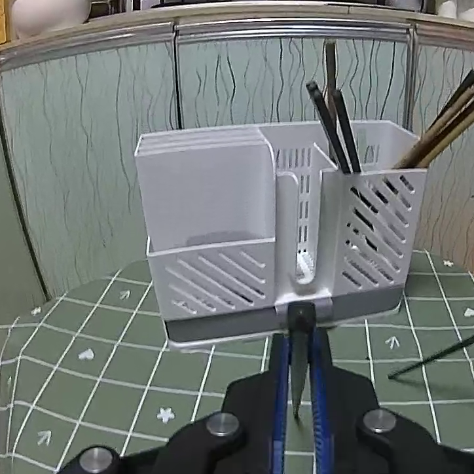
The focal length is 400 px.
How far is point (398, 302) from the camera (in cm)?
41.0
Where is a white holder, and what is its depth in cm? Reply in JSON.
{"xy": [311, 231], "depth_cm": 33.6}
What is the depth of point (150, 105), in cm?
73.4
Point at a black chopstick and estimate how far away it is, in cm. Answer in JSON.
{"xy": [311, 86], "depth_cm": 24.3}
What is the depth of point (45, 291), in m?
0.971
